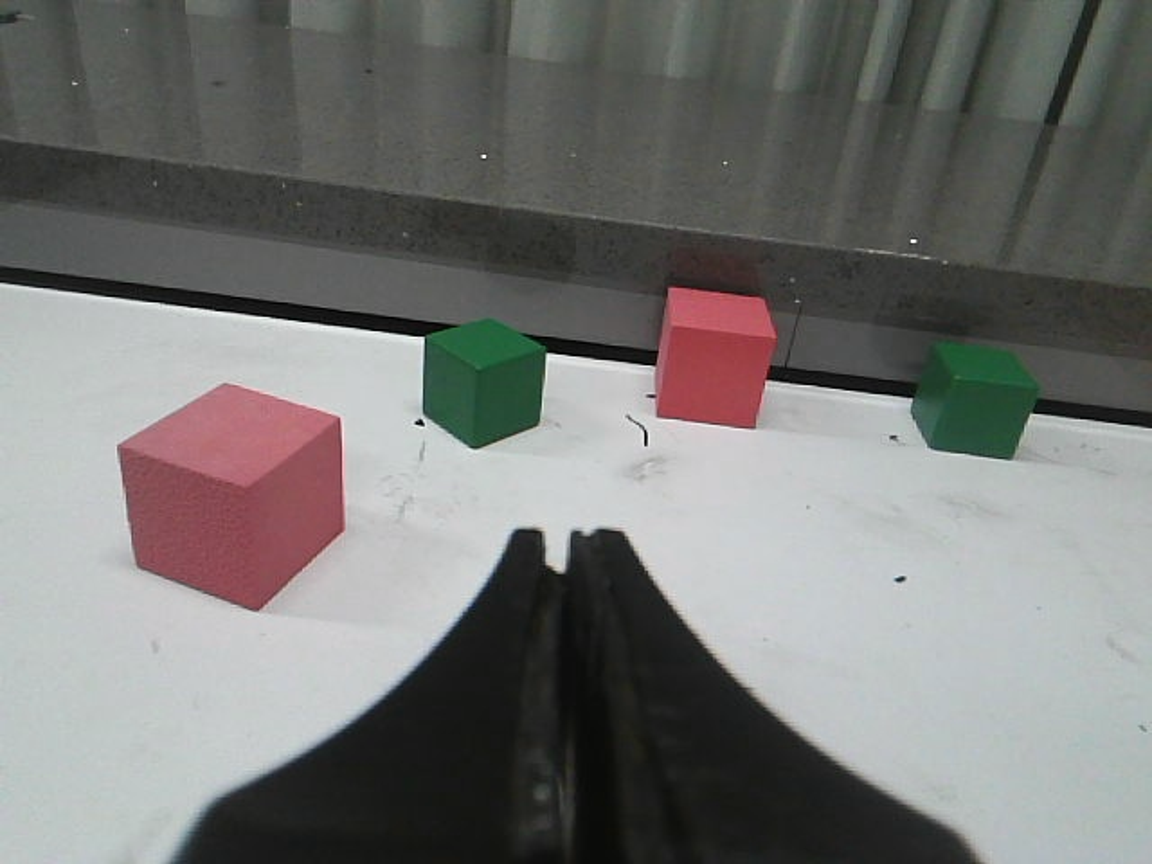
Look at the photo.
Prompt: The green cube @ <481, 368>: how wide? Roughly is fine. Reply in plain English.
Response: It's about 0.07 meters across.

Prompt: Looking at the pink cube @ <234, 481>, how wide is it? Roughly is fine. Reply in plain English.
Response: About 0.10 meters, judging by the image.

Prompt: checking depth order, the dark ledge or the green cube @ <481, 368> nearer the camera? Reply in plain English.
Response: The closer one is the green cube.

